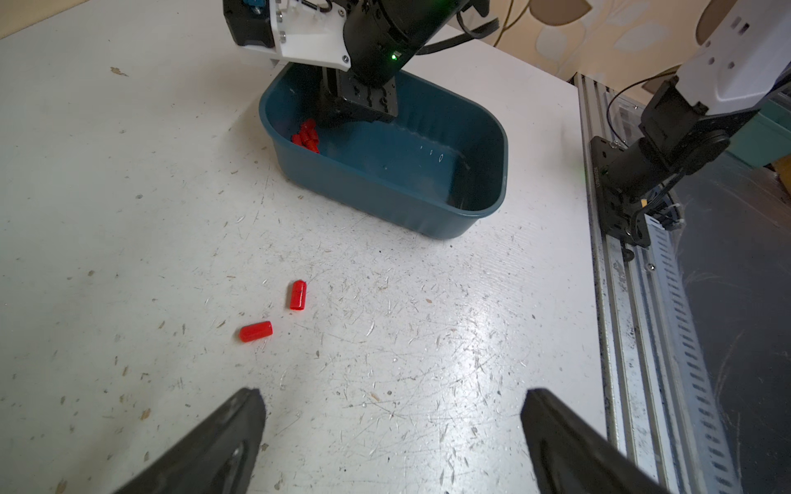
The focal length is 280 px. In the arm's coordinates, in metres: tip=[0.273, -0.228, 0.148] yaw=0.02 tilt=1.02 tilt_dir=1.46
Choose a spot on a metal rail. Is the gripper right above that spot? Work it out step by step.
Metal rail: at (642, 342)
Where the gripper would land: (356, 411)
Gap right in the image ≈ 0.315 m
Gap up in the image ≈ 0.063 m
Image right, in the arm's axes = (cos(yaw), sin(yaw)) = (cos(0.02), sin(0.02)) = (1.000, 0.020)
Image up, in the arm's axes = (-sin(yaw), cos(yaw)) = (-0.020, 1.000)
Move = gap right * image right + gap up * image up = 0.315 * (1.000, 0.020) + 0.063 * (-0.020, 1.000) = (0.314, 0.069) m
Target = tip + move = (0.273, -0.228) + (0.314, 0.069) = (0.587, -0.159) m
Distance to move = sqrt(0.314^2 + 0.069^2) = 0.321 m
Lined up (within 0.02 m)? 0.321 >= 0.02, so no
